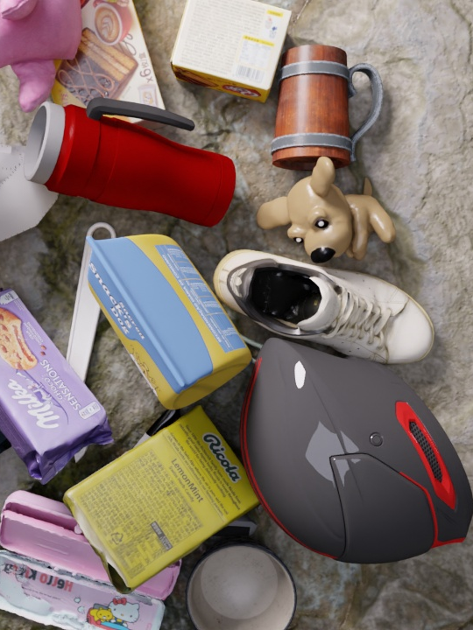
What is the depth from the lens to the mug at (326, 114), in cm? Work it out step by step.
Opposite edges: (309, 44), (309, 170)
True size parallel to the image plane ≈ 13.0 cm
Size in the image = 170 - 44 = 126 px
Focal length ≈ 800 px
Distance from the camera = focal length · true size / size in the image = 800 · 13.0 / 126 = 82.5 cm
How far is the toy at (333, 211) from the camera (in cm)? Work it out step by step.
Opposite edges: (256, 213), (395, 235)
True size parallel to the image plane ≈ 14.4 cm
Size in the image = √((395 - 256)² + (235 - 213)²) = 141 px
Distance from the camera = focal length · true size / size in the image = 800 · 14.4 / 141 = 81.7 cm
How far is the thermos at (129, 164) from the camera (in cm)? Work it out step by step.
Opposite edges: (27, 136), (233, 195)
True size parallel to the image plane ≈ 21.1 cm
Size in the image = √((233 - 27)² + (195 - 136)²) = 214 px
Distance from the camera = focal length · true size / size in the image = 800 · 21.1 / 214 = 78.9 cm
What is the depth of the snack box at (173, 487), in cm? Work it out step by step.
Opposite edges: (90, 545), (234, 452)
True size parallel to the image plane ≈ 17.5 cm
Size in the image = √((234 - 90)² + (545 - 452)²) = 171 px
Distance from the camera = focal length · true size / size in the image = 800 · 17.5 / 171 = 81.9 cm
